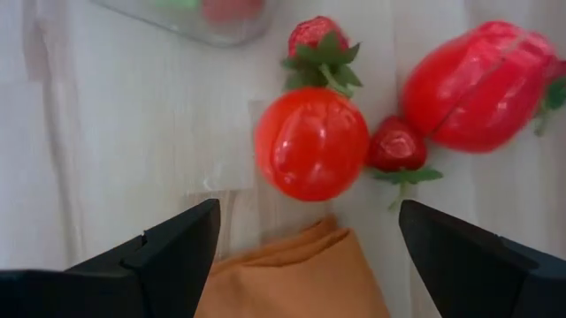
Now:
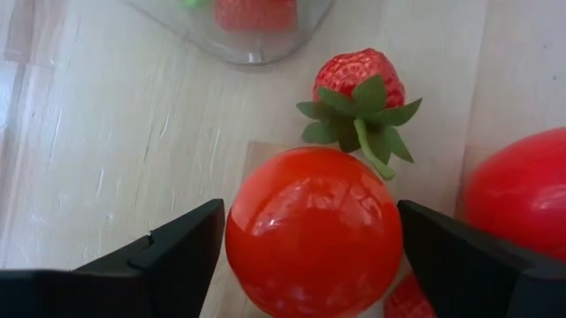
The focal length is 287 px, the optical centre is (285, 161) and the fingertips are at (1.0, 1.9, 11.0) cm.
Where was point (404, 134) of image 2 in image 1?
[353, 68]
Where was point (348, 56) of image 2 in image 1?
[308, 22]
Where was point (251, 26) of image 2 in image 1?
[236, 15]
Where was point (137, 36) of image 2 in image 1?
[139, 41]
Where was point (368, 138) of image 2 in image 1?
[331, 74]
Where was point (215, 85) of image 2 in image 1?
[212, 66]
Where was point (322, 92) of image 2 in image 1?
[298, 49]
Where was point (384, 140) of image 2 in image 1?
[341, 75]
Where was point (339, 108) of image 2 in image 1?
[310, 58]
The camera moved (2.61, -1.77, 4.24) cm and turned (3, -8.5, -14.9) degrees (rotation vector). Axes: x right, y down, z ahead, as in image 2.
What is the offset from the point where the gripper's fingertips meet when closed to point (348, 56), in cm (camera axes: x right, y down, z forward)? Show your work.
Match in image 1: (308, 22)
Lens distortion: small
With the camera's turn undone = (308, 22) rotated by (-3, 8.5, 14.9) degrees = (384, 52)
Disparity in x = 384 - 348 = 36 px
Pixels from centre = 384 - 285 = 99 px
Depth = (focal length × move right - pixels from centre × move ahead) / disparity = (287 × 2.61 - 99 × 4.24) / 36 = (749.07 - 419.76) / 36 = 329.31 / 36 = 9.1 cm
Right of the camera = (x - centre x) × depth / focal length = (348 - 285) × 9.1 / 287 = 2.0 cm
Down from the camera = (y - centre y) × depth / focal length = (56 - 161) × 9.1 / 287 = -3.3 cm
From the fingertips = (right, down, depth) - fingertips = (2.0, -3.3, 9.1) - (1.0, 1.9, 11.0) = (1.0, -5.2, -1.9) cm
Between the fingers? no
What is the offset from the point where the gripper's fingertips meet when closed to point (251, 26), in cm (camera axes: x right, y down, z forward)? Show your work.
Match in image 1: (236, 15)
Lens distortion: small
With the camera's turn undone = (236, 15) rotated by (-3, 8.5, 14.9) degrees = (315, 32)
Disparity in x = 315 - 251 = 64 px
Pixels from centre = 315 - 285 = 30 px
Depth = (focal length × move right - pixels from centre × move ahead) / disparity = (287 × 2.61 - 30 × 4.24) / 64 = (749.07 - 127.2) / 64 = 621.87 / 64 = 9.7 cm
Right of the camera = (x - centre x) × depth / focal length = (251 - 285) × 9.7 / 287 = -1.1 cm
Down from the camera = (y - centre y) × depth / focal length = (26 - 161) × 9.7 / 287 = -4.6 cm
From the fingertips = (right, down, depth) - fingertips = (-1.1, -4.6, 9.7) - (1.0, 1.9, 11.0) = (-2.1, -6.5, -1.3) cm
Between the fingers? no
